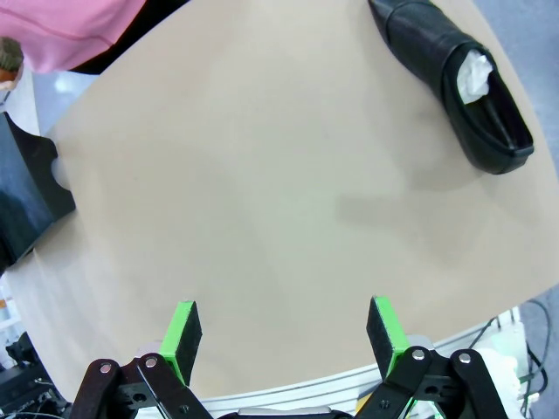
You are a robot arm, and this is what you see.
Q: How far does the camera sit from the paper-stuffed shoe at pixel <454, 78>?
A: 24.5 centimetres
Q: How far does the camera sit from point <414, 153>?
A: 34.6 centimetres
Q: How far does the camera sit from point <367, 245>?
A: 37.7 centimetres
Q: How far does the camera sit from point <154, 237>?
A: 46.4 centimetres
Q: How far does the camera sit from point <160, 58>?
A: 42.2 centimetres
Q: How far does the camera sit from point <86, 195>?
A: 49.8 centimetres
